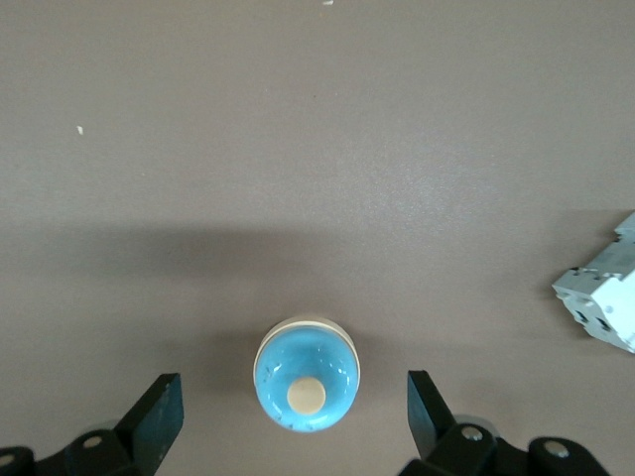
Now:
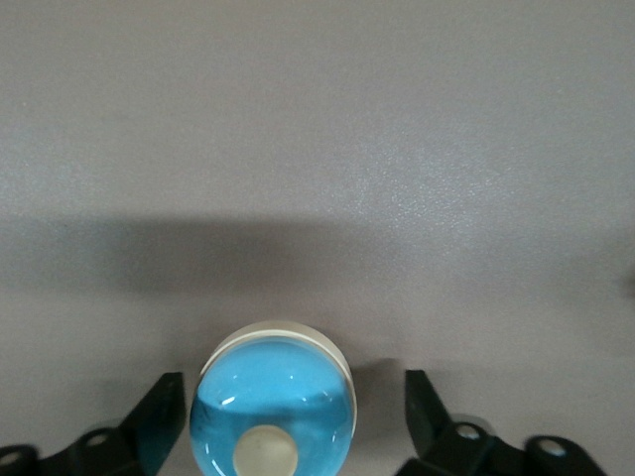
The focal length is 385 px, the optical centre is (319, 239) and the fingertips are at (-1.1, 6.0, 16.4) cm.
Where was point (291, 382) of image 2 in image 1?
[320, 352]
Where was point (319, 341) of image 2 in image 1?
[336, 328]
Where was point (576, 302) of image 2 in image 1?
[506, 303]
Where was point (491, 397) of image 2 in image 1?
[449, 366]
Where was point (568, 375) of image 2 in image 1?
[500, 351]
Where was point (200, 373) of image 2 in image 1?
[260, 347]
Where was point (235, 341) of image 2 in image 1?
[281, 329]
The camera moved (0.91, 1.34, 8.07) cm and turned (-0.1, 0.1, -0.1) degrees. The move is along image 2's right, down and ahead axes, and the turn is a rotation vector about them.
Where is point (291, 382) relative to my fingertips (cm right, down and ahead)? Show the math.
Match in image 1: (320, 352)
Lens distortion: small
Without the rotation = (320, 352) rotated by (0.1, -0.1, 0.1) degrees = (319, 351)
Parallax in y = 351 − 382 = -31 px
Pixels from centre = 351 − 239 = 112 px
Depth = (focal length × move down − pixels from centre × move ahead) / parallax = (385 × 1.34 − 112 × 8.07) / (-31) = (515.9 − 903.84) / (-31) = -387.94 / (-31) = 12.5 cm
Right of the camera = (x − centre x) × depth / focal length = (291 − 319) × 12.5 / 385 = -0.9 cm
Down from the camera = (y − centre y) × depth / focal length = (382 − 239) × 12.5 / 385 = 4.6 cm
Offset = (right, down, depth) − fingertips = (-0.9, 4.6, 12.5) − (-1.1, 6.0, 16.4) = (0.2, -1.4, -3.9) cm
Would the fingertips close on that exact spot? maybe
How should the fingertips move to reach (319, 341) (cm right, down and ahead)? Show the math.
Match in image 1: (336, 328)
Lens distortion: small
Without the rotation = (336, 328) rotated by (0.1, -0.1, 0.1) degrees = (335, 327)
Parallax in x = 335 − 319 = 16 px
Pixels from centre = 335 − 319 = 16 px
Depth = (focal length × move right − pixels from centre × move ahead) / parallax = (385 × 0.91 − 16 × 8.07) / 16 = (350.35 − 129.12) / 16 = 221.23 / 16 = 13.8 cm
Right of the camera = (x − centre x) × depth / focal length = (319 − 319) × 13.8 / 385 = 0.0 cm
Down from the camera = (y − centre y) × depth / focal length = (341 − 239) × 13.8 / 385 = 3.7 cm
Offset = (right, down, depth) − fingertips = (0.0, 3.7, 13.8) − (-1.1, 6.0, 16.4) = (1.1, -2.3, -2.6) cm
Would the fingertips close on that exact spot? no
